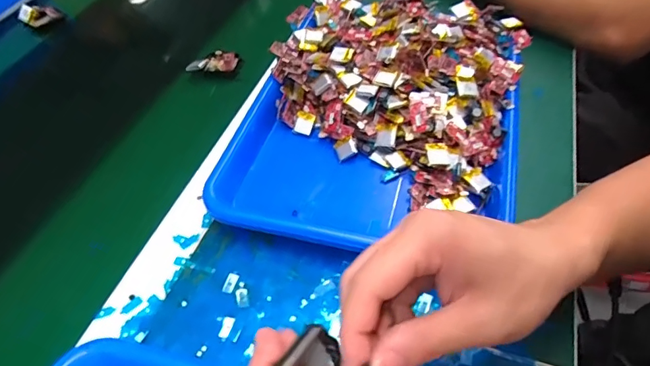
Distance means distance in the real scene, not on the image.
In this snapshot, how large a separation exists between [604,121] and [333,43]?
494 millimetres

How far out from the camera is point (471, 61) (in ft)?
1.46

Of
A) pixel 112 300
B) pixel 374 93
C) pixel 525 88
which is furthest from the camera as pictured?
pixel 525 88

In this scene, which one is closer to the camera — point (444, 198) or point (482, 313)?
point (482, 313)

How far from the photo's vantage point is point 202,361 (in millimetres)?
327

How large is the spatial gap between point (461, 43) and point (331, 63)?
0.13 metres

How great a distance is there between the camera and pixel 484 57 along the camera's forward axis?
43.5 cm

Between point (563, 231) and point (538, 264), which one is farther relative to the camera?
point (563, 231)

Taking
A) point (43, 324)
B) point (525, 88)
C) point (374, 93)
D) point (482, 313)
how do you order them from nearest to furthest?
point (482, 313) → point (374, 93) → point (525, 88) → point (43, 324)

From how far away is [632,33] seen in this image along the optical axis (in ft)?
1.54

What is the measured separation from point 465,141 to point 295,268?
183mm

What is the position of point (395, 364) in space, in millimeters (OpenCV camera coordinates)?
(34, 84, 216)

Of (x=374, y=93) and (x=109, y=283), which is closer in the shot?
(x=374, y=93)

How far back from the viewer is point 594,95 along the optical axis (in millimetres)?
721

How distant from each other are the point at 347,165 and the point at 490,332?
0.23 m

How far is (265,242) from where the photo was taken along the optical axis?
38.5cm

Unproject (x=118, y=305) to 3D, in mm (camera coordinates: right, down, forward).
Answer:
(-153, 91, 362)

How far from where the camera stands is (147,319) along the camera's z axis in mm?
351

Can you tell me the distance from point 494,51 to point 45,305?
0.98 metres

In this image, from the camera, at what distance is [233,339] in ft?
1.11

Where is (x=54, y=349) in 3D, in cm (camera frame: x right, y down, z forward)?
(-53.6, 33.1, 97.7)

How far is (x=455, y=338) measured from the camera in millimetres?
213

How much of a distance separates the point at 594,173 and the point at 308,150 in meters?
0.57
